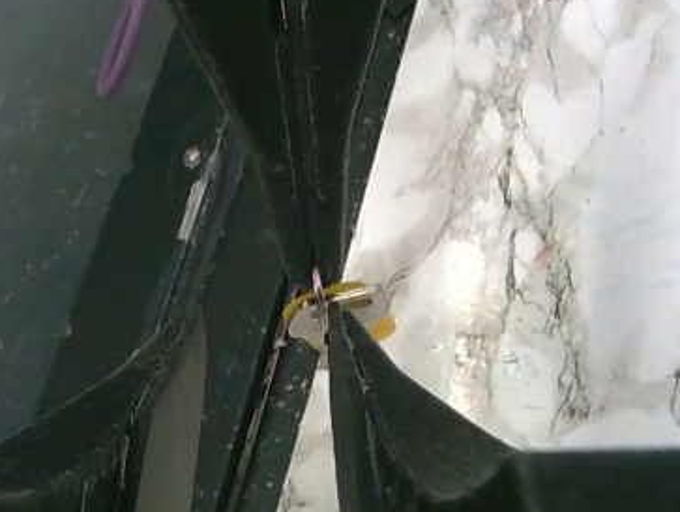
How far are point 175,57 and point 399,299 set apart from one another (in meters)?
0.223

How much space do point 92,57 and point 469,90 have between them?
262 mm

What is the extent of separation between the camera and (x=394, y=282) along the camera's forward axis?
342 millimetres

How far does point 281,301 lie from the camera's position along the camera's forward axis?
1.197 feet

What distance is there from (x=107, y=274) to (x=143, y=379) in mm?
315

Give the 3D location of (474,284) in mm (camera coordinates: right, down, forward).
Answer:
(59, 12, 328)

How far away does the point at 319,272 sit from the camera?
0.512ft

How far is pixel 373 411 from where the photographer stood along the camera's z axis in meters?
0.095

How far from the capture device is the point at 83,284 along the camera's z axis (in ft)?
1.342

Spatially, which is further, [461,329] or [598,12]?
[598,12]

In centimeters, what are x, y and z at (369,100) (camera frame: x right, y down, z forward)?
(1.5, -8.2, 38.6)

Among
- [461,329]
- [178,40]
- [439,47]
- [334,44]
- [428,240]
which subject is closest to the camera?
[334,44]

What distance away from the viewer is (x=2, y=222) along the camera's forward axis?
454 mm

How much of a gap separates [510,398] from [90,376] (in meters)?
0.215

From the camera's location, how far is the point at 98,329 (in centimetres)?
39.3

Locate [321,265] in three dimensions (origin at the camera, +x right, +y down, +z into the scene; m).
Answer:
(-0.004, 0.002, 0.154)

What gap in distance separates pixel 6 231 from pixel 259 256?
0.184m

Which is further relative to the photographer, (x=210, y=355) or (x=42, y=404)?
(x=42, y=404)

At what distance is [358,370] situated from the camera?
11.2 centimetres

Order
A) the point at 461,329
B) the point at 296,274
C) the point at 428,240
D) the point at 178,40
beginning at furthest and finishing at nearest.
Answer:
the point at 178,40, the point at 428,240, the point at 461,329, the point at 296,274

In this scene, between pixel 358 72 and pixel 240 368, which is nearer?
pixel 358 72

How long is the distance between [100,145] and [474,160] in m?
0.233

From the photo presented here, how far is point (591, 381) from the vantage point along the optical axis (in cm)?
29.6
